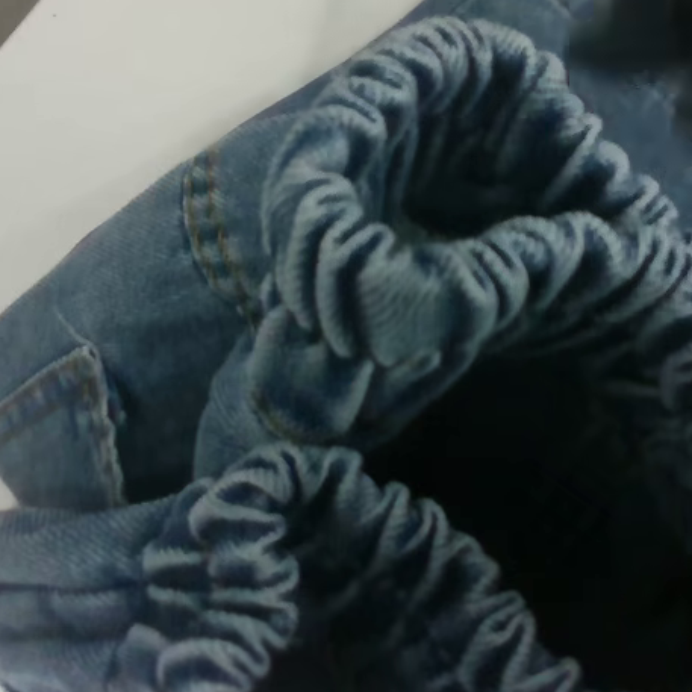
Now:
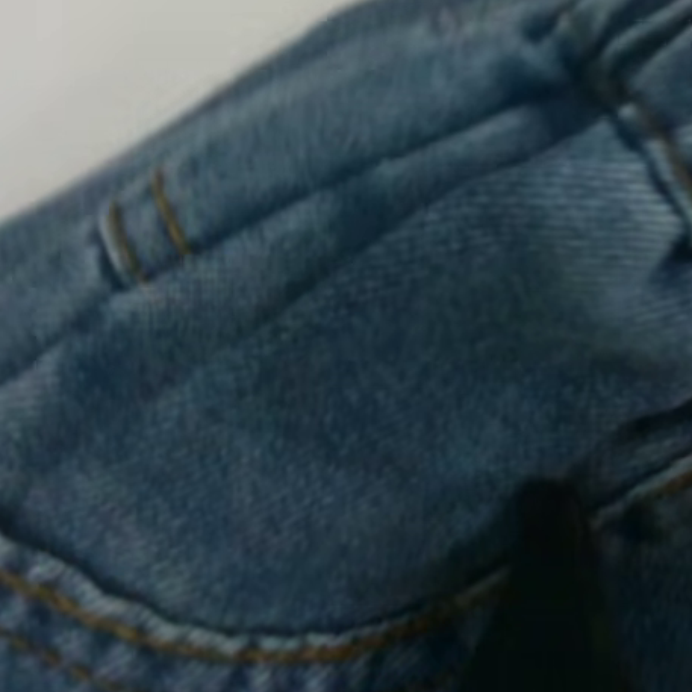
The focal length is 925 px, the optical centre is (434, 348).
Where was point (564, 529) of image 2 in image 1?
on the gripper
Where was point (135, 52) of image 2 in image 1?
[245, 121]
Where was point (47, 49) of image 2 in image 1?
[197, 124]
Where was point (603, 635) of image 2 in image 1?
on the gripper
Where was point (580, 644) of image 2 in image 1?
on the gripper
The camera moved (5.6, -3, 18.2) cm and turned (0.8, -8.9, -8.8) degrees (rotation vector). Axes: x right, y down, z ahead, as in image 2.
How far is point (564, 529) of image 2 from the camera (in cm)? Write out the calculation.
In image 1: it moves with the camera, so can't triangulate
Estimated depth ~ 11.4 cm
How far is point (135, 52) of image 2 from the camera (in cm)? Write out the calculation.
In image 1: (245, 121)
Lens distortion: small
Without the rotation = (245, 121) rotated by (-0.8, 8.9, 8.8) degrees = (426, 123)
Disparity in x = 426 - 135 = 291 px
Pixels from centre = 426 - 434 = -8 px
Depth = (focal length * move right - pixels from centre * move ahead) / disparity = (925 * 5.6 - (-8) * 18.2) / 291 = (5180 - (-145.6)) / 291 = 5325.6 / 291 = 18.3 cm
